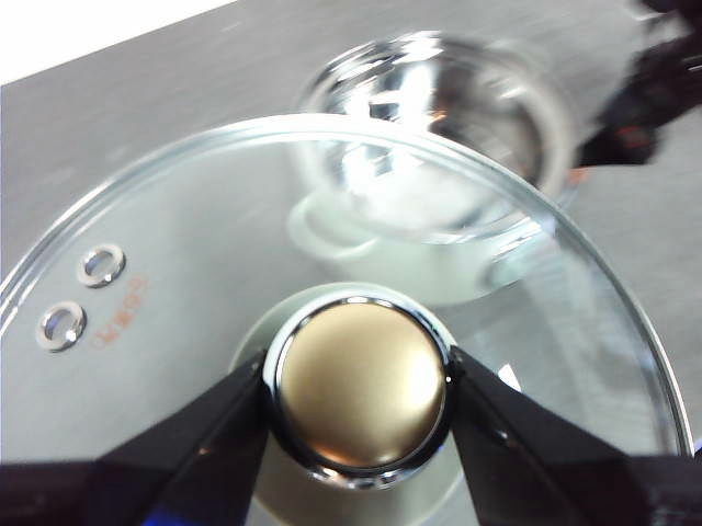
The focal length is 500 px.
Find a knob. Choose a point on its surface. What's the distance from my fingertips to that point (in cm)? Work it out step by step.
Where the fingertips would meet: at (358, 364), depth ≈ 13.3 cm
Knob: at (360, 384), depth ≈ 10.6 cm
Ahead = object depth - fingertip depth = 10.6 - 13.3 = -2.7 cm
Right of the fingertips ≈ 0.0 cm
Down from the fingertips ≈ -0.1 cm
Distance = sqrt(ahead^2 + right^2 + down^2) = sqrt((-2.7)^2 + 0.0^2 + (-0.1)^2) = 2.7 cm
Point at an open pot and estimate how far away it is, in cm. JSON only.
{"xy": [483, 104], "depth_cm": 50.5}
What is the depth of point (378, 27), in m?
0.703
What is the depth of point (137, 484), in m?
0.064
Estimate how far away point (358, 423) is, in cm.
10.3
